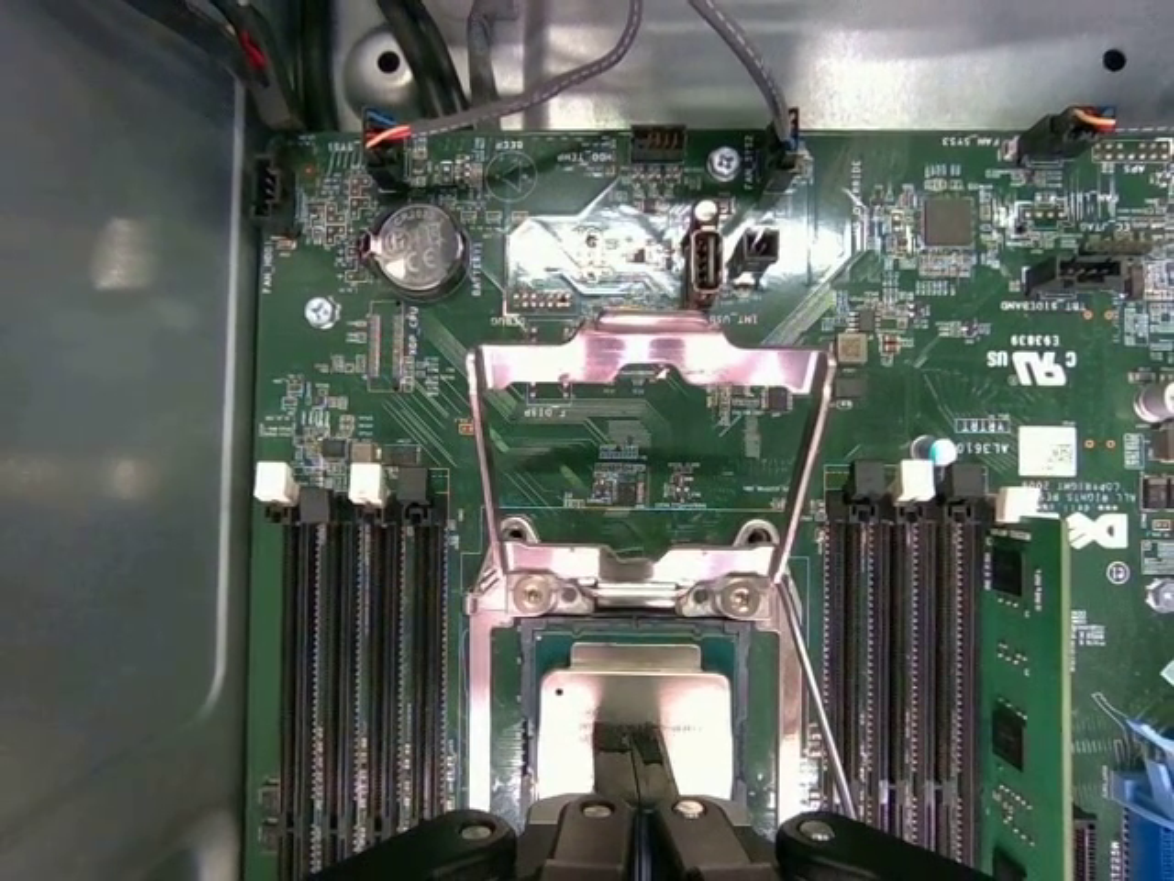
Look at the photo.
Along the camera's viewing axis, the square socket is 16.2 cm out.
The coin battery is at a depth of 16.5 cm.
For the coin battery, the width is 2.3 cm.
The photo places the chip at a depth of 15.8 cm.
